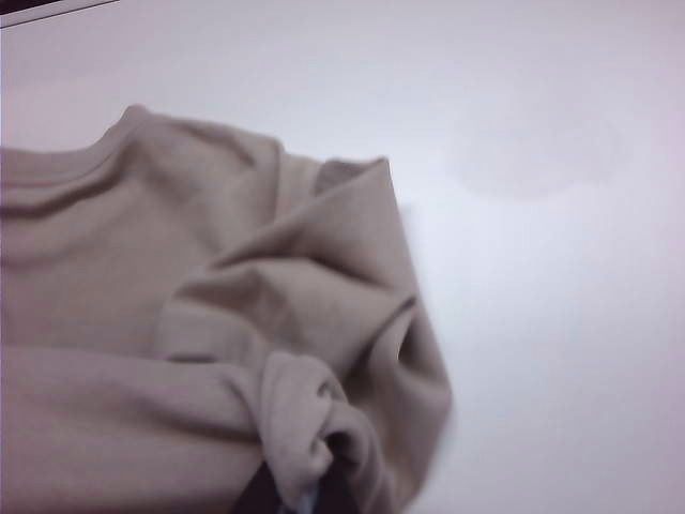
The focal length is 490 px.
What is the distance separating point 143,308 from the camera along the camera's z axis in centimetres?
28.8

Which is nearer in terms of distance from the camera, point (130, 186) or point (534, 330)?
point (534, 330)

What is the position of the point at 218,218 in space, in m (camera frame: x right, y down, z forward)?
(-0.079, -0.022, 0.295)

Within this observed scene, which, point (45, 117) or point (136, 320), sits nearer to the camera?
point (136, 320)

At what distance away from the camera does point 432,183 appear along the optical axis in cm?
27.9

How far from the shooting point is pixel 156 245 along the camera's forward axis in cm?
30.6

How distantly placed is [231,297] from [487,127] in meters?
0.172

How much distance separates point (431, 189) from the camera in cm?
27.8

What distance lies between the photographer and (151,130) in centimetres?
32.6

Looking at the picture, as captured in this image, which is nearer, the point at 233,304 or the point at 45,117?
the point at 233,304

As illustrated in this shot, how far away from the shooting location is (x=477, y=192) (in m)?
0.270

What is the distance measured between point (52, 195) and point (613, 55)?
0.360m

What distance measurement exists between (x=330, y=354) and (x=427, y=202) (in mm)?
105

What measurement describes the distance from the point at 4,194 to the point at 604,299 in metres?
0.377

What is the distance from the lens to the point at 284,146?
12.25 inches

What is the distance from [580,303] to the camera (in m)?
0.237

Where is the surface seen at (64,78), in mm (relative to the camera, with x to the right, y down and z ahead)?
(-228, -142, 392)
